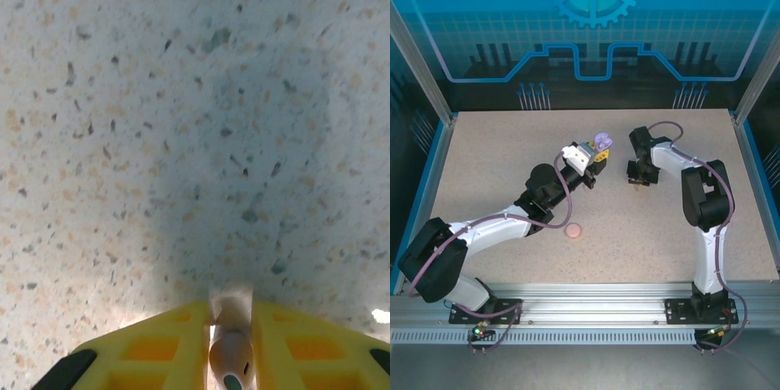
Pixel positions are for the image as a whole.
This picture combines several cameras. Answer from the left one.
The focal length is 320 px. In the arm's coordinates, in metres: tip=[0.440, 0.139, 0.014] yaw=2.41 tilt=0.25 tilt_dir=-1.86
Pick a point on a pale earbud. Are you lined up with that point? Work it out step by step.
Pale earbud: pixel (232, 354)
Spot straight below the gripper: (230, 313)
Error right in the picture ~ 0.000 m
Error up in the picture ~ -0.008 m
Picture right, in the arm's axes = (cos(yaw), sin(yaw)) = (cos(2.41), sin(2.41)) = (-0.744, 0.668)
Picture up, in the arm's axes = (-sin(yaw), cos(yaw)) = (-0.668, -0.744)
Move = error right * picture right + error up * picture up = 0.000 * (-0.744, 0.668) + (-0.008) * (-0.668, -0.744) = (0.005, 0.006) m
Target = tip + move = (0.440, 0.139) + (0.005, 0.006) = (0.445, 0.145) m
Distance to move = sqrt(0.005**2 + 0.006**2) = 0.008 m
Lined up (within 0.02 m)? 0.008 < 0.02, so yes
